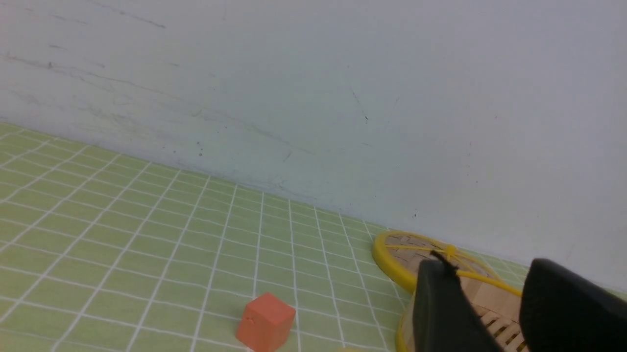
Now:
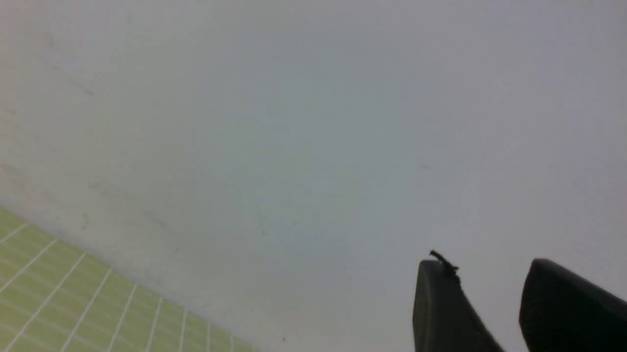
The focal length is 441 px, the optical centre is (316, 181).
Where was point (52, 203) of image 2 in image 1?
[165, 137]
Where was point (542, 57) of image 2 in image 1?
out of view
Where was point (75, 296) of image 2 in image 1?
[214, 210]
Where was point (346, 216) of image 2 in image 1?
[451, 71]
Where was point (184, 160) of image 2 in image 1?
[268, 60]
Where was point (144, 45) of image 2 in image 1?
out of view
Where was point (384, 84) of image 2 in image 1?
out of view
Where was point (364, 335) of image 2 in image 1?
[499, 192]
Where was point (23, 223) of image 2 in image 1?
[148, 162]
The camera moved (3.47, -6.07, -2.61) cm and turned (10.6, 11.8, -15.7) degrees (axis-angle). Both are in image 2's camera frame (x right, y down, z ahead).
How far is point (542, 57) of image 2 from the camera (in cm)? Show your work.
Same point in image 1: out of view, so can't triangulate
Estimated depth: about 80.0 cm
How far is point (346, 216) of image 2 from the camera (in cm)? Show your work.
Same point in image 1: (451, 71)
Lens distortion: small
Without the rotation = (451, 71) rotated by (-10.6, -11.8, 15.7) degrees = (367, 183)
Disparity in y = 183 - 216 = -33 px
Pixels from centre = 183 - 181 = 2 px
Depth = (focal length * move down - pixels from centre * move ahead) / disparity = (441 * (-6.07) - 2 * (-2.61)) / (-33) = (-2676.87 - (-5.22)) / (-33) = -2671.65 / (-33) = 81.0 cm
